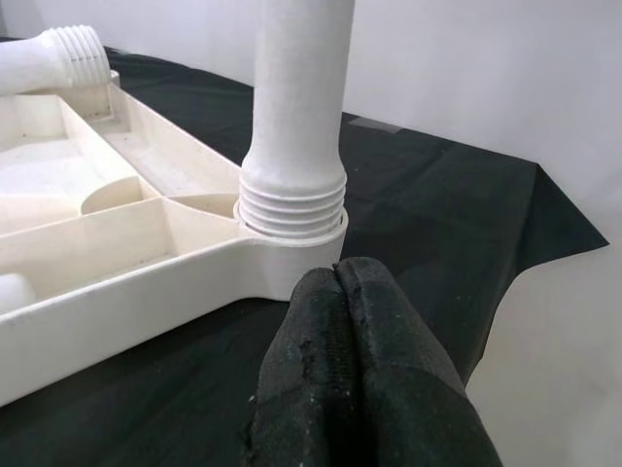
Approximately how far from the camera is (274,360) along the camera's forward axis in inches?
2.74

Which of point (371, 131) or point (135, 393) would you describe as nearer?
point (135, 393)

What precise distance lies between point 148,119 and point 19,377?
0.252 metres

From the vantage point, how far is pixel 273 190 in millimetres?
179

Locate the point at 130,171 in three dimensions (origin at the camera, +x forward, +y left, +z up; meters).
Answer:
(0.231, 0.107, 0.036)

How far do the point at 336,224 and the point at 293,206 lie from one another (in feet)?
0.097

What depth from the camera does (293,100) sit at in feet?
0.542

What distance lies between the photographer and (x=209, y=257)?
0.172 m

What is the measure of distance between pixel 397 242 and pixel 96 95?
30.5 centimetres

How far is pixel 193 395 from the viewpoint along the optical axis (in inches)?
6.28

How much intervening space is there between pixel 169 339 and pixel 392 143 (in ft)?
1.049

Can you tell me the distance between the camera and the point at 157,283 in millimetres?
160

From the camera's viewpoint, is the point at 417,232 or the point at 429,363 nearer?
the point at 429,363

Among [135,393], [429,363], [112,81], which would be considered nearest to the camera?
[429,363]

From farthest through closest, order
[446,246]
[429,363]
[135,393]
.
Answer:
1. [446,246]
2. [135,393]
3. [429,363]

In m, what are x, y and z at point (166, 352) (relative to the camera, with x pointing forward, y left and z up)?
(0.175, 0.065, -0.053)

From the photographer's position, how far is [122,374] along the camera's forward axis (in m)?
0.163

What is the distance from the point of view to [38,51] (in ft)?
1.058

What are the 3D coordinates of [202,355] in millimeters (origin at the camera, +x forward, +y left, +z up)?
(175, 50, -54)

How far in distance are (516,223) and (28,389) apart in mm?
316

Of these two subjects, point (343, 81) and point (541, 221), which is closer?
point (343, 81)

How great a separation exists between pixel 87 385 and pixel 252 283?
0.261 ft

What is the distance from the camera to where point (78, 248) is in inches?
7.41
